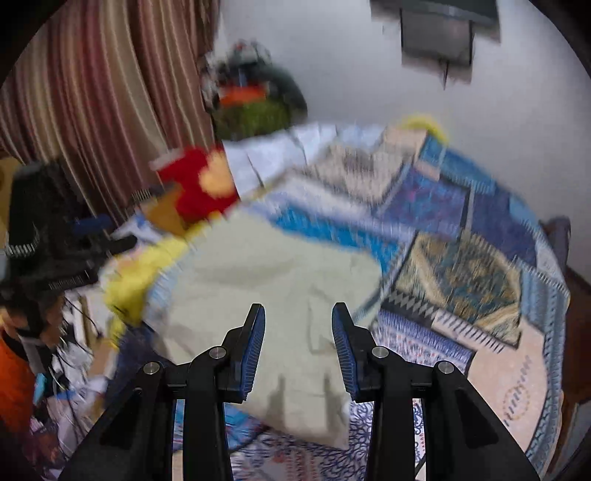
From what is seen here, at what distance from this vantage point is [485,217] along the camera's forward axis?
1.255 ft

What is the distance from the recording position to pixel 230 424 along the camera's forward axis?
8.24 inches

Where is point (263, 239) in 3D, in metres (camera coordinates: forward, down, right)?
(0.309, -0.013, -0.047)

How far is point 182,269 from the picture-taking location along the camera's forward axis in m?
0.295

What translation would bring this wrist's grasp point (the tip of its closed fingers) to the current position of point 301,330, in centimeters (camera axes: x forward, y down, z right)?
(12.2, 5.7, 0.3)

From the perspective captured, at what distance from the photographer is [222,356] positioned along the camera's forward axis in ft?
0.250

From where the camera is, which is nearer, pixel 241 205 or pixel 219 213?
pixel 241 205

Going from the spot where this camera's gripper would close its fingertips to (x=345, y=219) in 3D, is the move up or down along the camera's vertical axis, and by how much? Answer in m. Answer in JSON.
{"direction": "up", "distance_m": 0.094}

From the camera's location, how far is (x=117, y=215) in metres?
1.290

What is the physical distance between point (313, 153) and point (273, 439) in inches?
27.47

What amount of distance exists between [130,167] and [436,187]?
175.8 cm

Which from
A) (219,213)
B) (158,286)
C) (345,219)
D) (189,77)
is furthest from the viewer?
(189,77)

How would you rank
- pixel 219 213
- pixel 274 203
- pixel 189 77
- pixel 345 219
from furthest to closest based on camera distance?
1. pixel 189 77
2. pixel 219 213
3. pixel 274 203
4. pixel 345 219

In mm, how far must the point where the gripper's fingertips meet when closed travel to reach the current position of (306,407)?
138

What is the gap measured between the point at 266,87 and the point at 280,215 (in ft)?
4.452

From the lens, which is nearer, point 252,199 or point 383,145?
point 252,199

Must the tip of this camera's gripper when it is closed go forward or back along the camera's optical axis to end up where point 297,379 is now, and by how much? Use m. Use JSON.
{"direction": "forward", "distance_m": 0.086}

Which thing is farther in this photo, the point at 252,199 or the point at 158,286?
the point at 252,199

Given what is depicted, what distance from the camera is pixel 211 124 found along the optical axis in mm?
1513

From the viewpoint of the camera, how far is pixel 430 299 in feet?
0.932

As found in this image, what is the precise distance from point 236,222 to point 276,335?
0.176m

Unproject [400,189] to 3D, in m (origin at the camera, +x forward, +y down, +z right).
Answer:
(0.514, -0.150, 0.257)

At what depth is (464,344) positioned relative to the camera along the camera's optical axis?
225 millimetres

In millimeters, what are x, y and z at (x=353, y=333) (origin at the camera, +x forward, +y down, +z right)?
(91, 36, 24)

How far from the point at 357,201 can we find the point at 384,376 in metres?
0.475

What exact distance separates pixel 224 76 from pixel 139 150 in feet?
2.933

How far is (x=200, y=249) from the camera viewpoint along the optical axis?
31.1 cm
